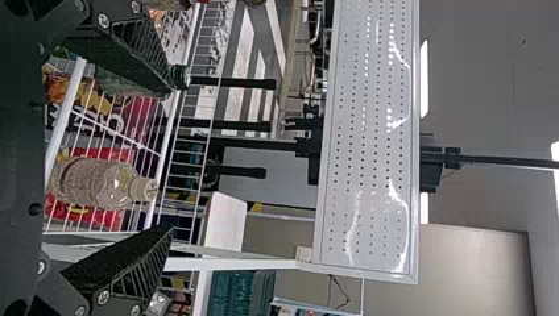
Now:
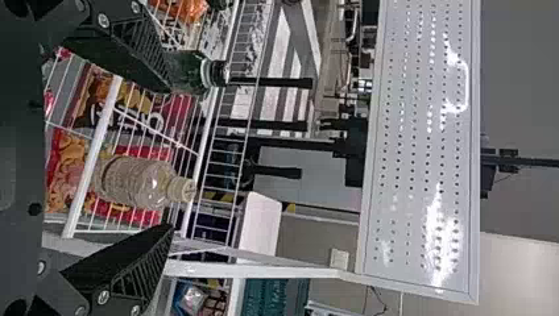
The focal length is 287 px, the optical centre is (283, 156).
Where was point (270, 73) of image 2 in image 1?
[235, 73]
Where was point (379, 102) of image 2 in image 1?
[333, 102]
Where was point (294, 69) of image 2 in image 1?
[259, 69]
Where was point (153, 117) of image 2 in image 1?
[113, 119]
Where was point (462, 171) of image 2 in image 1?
[404, 167]
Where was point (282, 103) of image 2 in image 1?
[247, 103]
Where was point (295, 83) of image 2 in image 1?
[259, 84]
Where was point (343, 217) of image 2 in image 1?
[307, 215]
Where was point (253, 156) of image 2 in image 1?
[218, 156]
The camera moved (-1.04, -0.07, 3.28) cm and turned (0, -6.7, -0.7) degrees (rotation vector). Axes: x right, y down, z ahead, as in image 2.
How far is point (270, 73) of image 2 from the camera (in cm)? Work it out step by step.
Match in image 1: (235, 73)
Lens distortion: small
Corrected for the turn = (235, 73) rotated by (0, 6.7, 0.7) degrees = (270, 74)
Shift in y = 74 - 73 = 1 px, too small to triangulate
Estimated depth: about 375.4 cm
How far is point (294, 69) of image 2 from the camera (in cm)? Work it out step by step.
Match in image 1: (259, 69)
Lens distortion: small
Corrected for the turn = (259, 69) rotated by (0, 6.7, 0.7) degrees = (294, 69)
Shift in x = 294 - 294 = 0 px, too small to triangulate
Estimated depth: about 481.5 cm
